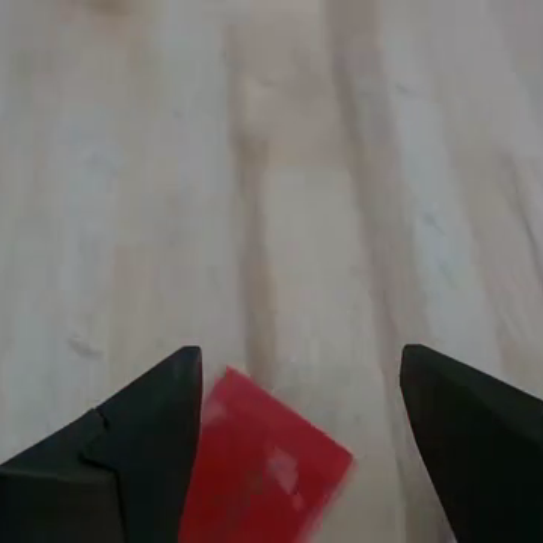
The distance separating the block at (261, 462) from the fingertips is 38 millimetres.
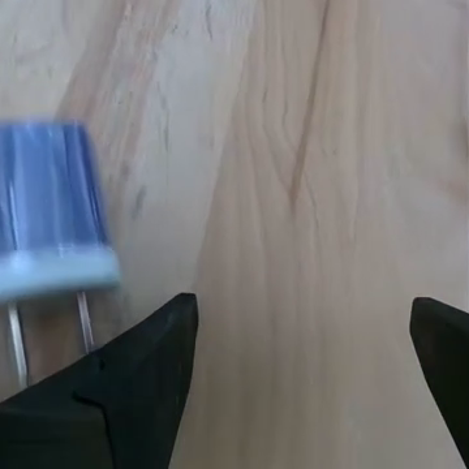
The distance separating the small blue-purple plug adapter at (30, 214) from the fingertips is 66 millimetres.
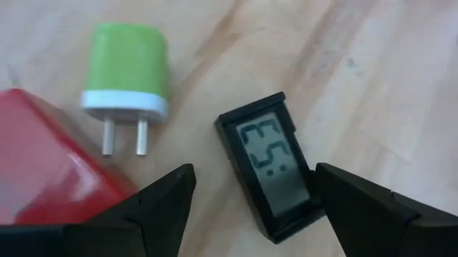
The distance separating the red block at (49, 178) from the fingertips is 77 millimetres.
